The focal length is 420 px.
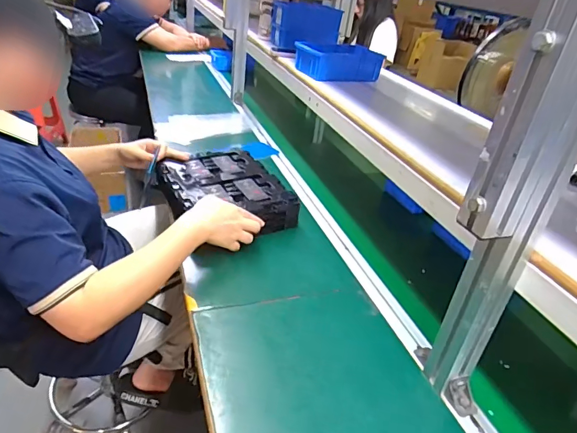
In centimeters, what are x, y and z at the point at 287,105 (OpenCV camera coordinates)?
(-0.4, -44.7, 168.3)

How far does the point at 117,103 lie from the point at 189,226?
1654 mm

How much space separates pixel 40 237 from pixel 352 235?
59.0cm

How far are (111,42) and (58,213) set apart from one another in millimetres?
1759

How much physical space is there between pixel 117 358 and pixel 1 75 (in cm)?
56.4

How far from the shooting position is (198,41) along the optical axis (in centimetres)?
214.0

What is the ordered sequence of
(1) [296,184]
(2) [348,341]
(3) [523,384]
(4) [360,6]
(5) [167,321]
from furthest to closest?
(4) [360,6] > (1) [296,184] > (5) [167,321] > (3) [523,384] > (2) [348,341]

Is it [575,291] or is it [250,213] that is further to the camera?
[250,213]

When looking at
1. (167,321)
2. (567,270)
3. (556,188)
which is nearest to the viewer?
(556,188)

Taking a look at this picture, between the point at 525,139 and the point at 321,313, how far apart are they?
398 mm

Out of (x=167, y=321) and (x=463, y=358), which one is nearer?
(x=463, y=358)

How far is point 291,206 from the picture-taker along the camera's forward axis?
2.769ft

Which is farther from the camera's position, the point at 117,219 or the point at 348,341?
the point at 117,219

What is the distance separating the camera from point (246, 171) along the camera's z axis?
931 millimetres

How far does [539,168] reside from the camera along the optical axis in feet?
1.316

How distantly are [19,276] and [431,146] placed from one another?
2.996 ft

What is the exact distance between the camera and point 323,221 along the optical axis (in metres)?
0.900

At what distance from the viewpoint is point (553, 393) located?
26.67 inches

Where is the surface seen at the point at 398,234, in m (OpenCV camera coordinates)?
(0.267, 0.044, 1.034)

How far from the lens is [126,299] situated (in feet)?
2.046

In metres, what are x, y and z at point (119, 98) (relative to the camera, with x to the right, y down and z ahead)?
(-0.838, -0.584, 2.034)

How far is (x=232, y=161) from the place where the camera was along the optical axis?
0.967 meters

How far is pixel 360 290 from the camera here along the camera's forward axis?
728mm
